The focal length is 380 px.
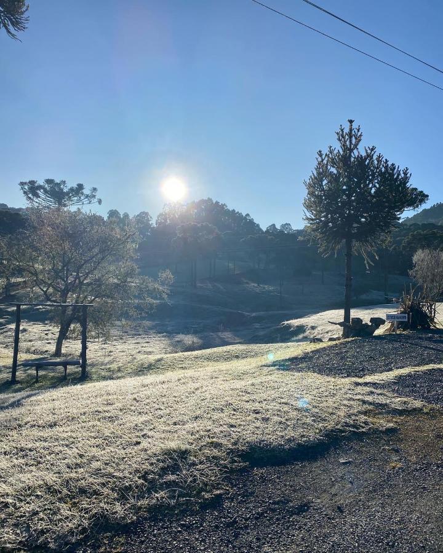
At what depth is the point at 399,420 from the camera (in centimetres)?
616

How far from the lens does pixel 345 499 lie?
4105mm

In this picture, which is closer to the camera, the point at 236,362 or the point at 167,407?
the point at 167,407

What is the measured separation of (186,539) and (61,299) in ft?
62.7

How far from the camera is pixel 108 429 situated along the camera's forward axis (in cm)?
581

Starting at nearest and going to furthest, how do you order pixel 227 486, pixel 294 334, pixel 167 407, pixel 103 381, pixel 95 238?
pixel 227 486 → pixel 167 407 → pixel 103 381 → pixel 95 238 → pixel 294 334

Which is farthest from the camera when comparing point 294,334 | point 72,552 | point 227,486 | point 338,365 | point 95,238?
point 294,334

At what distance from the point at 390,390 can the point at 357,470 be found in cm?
329

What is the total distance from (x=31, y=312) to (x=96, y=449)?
35.4 m

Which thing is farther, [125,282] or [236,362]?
[125,282]

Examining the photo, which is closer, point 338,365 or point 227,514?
point 227,514

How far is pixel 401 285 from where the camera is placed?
59.6m

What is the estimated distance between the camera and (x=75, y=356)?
19703mm

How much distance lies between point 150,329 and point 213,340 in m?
7.65

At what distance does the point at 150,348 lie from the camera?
23000 mm

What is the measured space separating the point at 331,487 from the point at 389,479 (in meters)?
0.73

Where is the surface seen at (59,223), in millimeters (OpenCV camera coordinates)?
(-8529, -2778, 20297)

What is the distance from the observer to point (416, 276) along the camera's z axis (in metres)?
32.5

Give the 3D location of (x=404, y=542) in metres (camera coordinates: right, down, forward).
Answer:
(1.64, 2.38, 3.44)

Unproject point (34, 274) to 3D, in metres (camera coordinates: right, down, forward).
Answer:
(-9.92, -0.08, 20.42)

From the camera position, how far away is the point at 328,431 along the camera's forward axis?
5.62m

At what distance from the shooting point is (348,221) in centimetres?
1833

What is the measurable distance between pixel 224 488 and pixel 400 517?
5.88 ft
